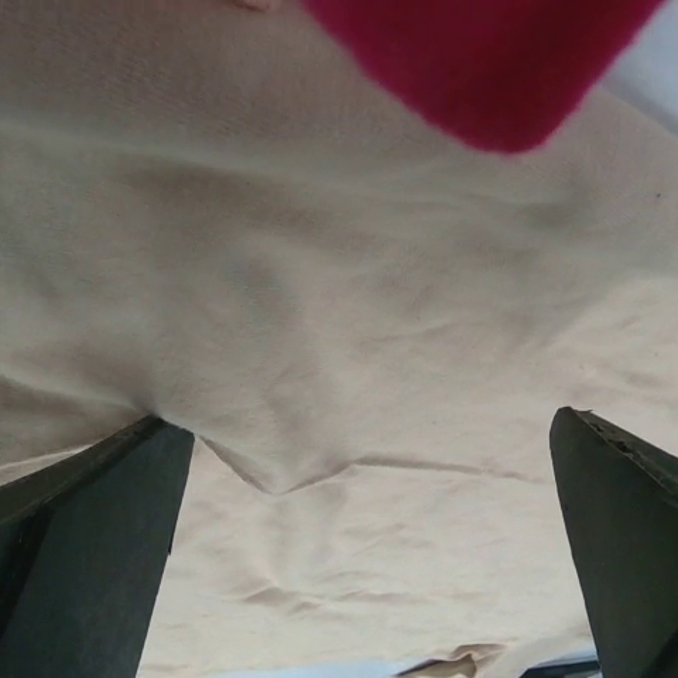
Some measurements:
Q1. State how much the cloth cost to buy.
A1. The photo can't show its price.

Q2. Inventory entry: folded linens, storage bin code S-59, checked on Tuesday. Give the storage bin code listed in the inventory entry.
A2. S-59

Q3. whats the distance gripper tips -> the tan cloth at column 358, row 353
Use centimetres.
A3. Distance is 1.6 centimetres.

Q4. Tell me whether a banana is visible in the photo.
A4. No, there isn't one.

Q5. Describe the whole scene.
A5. A wrinkled beige cloth fills most of the view, with a fuzzy deep-pink item reaching in at the top. Two dark gripper fingers come in from the lower left and right, and patches of a pale bluish surface show at the edges.

